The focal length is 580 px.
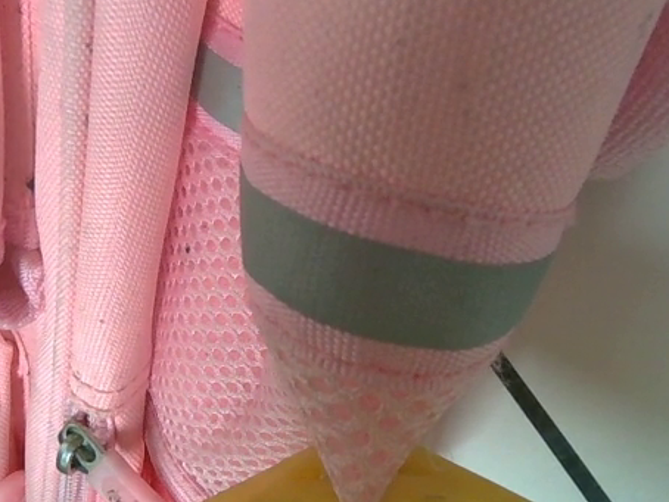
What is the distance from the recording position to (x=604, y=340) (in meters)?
0.094

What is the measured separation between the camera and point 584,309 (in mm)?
95

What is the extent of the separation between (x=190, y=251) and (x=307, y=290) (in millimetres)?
46

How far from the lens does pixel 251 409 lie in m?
0.105

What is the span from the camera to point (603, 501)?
0.098m

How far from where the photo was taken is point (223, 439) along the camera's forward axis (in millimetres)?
109

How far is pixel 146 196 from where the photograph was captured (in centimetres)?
9.8

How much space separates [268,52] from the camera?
0.059 m

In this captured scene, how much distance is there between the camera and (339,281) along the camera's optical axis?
0.061m

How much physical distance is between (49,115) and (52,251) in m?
0.025

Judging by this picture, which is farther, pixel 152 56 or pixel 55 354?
pixel 55 354

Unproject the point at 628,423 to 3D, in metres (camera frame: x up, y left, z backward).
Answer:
(-0.028, -0.048, -0.093)

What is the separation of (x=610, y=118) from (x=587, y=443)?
2.48 inches

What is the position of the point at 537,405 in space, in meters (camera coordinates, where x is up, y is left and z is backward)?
(-0.028, -0.036, -0.103)

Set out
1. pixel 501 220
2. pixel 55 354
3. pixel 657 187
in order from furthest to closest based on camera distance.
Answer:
1. pixel 55 354
2. pixel 657 187
3. pixel 501 220

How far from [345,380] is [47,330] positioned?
0.077 m

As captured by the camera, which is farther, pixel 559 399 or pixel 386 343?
pixel 559 399

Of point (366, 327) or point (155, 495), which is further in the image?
point (155, 495)

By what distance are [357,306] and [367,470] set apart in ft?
0.069

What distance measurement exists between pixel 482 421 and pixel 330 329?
0.061 metres

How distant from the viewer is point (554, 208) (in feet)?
0.196

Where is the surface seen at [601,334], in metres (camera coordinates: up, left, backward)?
(-0.014, -0.044, -0.094)

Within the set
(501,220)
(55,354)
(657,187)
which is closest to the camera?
(501,220)
